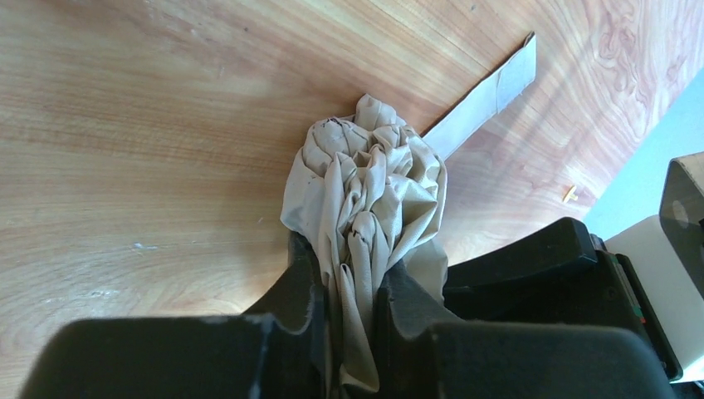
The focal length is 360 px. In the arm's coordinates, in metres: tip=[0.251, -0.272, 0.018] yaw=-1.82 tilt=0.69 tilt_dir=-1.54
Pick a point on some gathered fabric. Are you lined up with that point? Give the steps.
Gathered fabric: at (368, 178)
Going straight down, the gripper lands at: (331, 222)
Gap right in the image ≈ -0.008 m (measured in the arm's xy plane; from this camera angle, the point appears right of the landing spot)
Gap up in the image ≈ 0.048 m
Image right, in the arm's axes = (cos(yaw), sin(yaw)) = (cos(-1.82), sin(-1.82)) = (-0.247, -0.969)
Image up, in the arm's axes = (-sin(yaw), cos(yaw)) = (0.969, -0.247)
Move = gap right × image right + gap up × image up = -0.008 × (-0.247, -0.969) + 0.048 × (0.969, -0.247) = (0.048, -0.004) m
New position = tip + move = (0.251, -0.272) + (0.048, -0.004) = (0.299, -0.276) m
Distance to move = √(0.048² + (-0.004)²) = 0.048 m
Lined up (within 0.02 m)? 0.048 ≥ 0.02, so no
